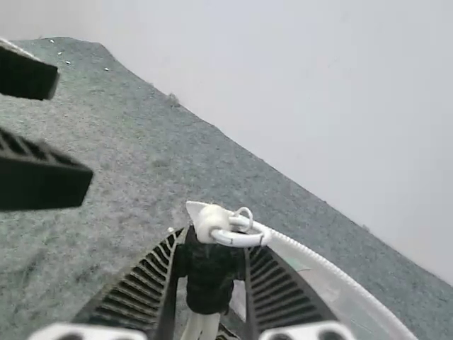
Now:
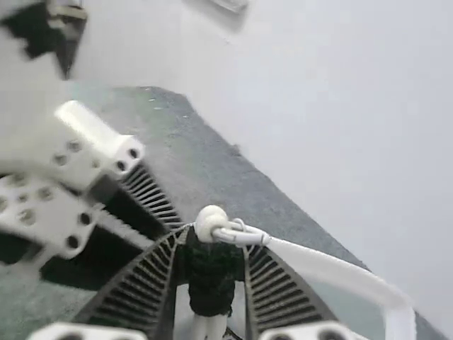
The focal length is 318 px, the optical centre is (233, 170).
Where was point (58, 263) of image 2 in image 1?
moved
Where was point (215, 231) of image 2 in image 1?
moved
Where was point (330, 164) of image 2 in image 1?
[280, 101]
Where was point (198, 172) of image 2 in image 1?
[132, 132]
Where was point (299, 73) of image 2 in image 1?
out of view
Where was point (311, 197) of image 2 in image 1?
[264, 141]
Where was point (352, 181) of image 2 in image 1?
[306, 116]
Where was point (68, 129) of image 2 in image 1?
out of view
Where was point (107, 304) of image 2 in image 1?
on the gripper
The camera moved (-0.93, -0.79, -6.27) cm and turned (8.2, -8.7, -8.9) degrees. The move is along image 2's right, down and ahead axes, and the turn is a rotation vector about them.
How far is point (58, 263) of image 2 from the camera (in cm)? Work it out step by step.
In image 1: it moved, so can't triangulate
Depth ≈ 13.2 cm
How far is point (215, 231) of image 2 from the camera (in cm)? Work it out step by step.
In image 1: it moved, so can't triangulate
Depth ≈ 11.3 cm
